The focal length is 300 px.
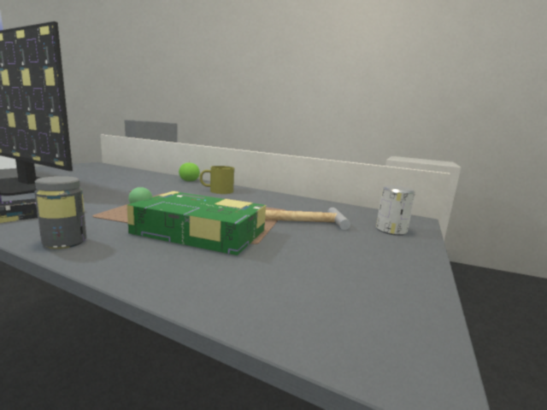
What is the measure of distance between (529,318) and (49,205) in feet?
8.811

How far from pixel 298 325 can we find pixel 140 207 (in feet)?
1.267

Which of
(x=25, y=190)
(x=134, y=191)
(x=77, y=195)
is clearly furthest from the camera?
(x=25, y=190)

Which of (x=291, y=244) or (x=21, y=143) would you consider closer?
(x=291, y=244)

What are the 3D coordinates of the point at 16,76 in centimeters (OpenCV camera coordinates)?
(-69.1, -34.6, 79.4)

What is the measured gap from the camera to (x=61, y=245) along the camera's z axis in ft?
1.662

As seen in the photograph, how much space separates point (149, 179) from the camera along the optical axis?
1152 mm

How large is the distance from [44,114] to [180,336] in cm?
75.3

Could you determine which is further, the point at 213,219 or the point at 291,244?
the point at 291,244

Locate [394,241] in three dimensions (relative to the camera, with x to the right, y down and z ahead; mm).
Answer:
(275, 83, 671)

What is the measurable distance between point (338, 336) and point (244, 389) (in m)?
1.168

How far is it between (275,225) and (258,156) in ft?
1.602

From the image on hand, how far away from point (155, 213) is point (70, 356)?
1.316m

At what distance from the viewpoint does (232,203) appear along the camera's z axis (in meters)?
0.644

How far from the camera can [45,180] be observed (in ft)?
1.613

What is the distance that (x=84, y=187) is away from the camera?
955mm

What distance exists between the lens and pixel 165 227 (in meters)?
0.565

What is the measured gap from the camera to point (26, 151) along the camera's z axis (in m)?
0.845

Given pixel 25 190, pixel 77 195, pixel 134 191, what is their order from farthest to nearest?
pixel 25 190
pixel 134 191
pixel 77 195

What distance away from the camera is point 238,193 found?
1.030 meters

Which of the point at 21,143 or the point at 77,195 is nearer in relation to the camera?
the point at 77,195

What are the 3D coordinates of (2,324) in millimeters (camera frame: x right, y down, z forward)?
(-1445, 637, 1576)

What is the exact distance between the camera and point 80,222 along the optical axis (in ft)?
1.723
